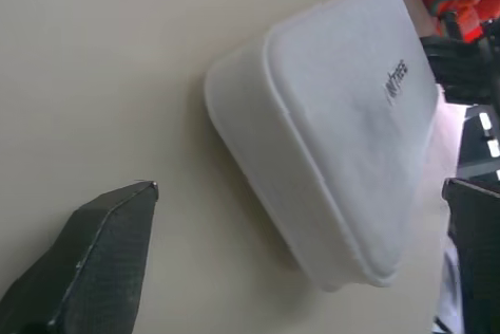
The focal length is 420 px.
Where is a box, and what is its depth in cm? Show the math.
Pixel: (339, 132)
Edge pixels: (288, 19), (400, 259)
Span in the image = sqrt((400 - 288)**2 + (259 - 19)**2) = 265 px
Real span ~ 7.7 cm
Depth = focal length * real span / span in the image = 420 * 7.7 / 265 = 12.2 cm
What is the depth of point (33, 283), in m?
0.061
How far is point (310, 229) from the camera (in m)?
0.113
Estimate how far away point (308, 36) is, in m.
0.117
